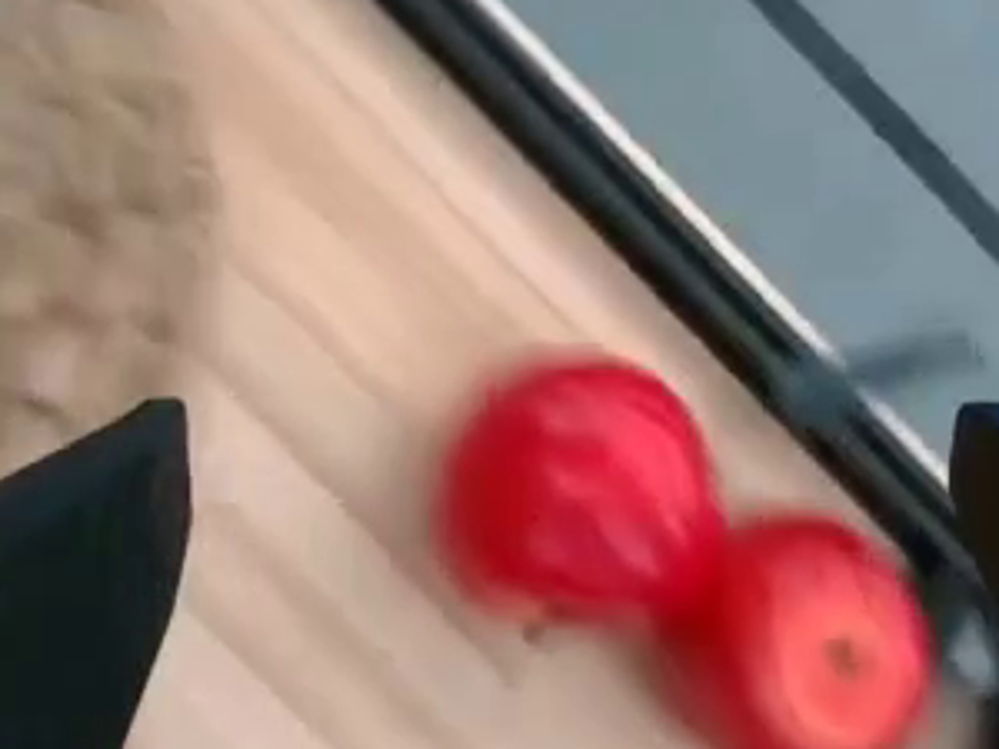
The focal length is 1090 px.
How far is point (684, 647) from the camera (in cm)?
31.5
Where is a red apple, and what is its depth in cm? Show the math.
Location: (804, 644)
Endpoints: (714, 586), (911, 729)
Apparent span = sqrt((911 - 714)**2 + (729 - 586)**2) = 243 px
Physical span ~ 6.6 cm
Depth = focal length * physical span / apparent span = 1090 * 6.6 / 243 = 29.6 cm
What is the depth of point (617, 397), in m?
0.306
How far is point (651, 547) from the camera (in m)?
0.299
